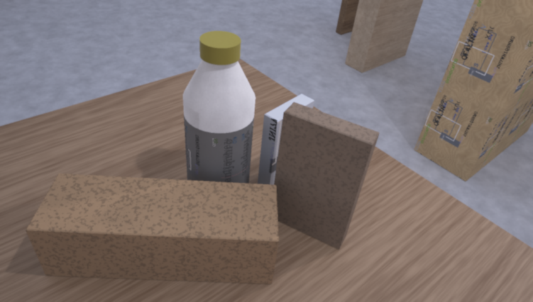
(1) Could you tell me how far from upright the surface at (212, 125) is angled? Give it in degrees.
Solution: 0
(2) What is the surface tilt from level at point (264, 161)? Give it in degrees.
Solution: 90
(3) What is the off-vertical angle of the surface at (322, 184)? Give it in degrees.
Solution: 0
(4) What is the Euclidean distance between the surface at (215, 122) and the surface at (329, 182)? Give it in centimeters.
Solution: 10
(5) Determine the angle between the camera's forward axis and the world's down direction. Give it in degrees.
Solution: 51
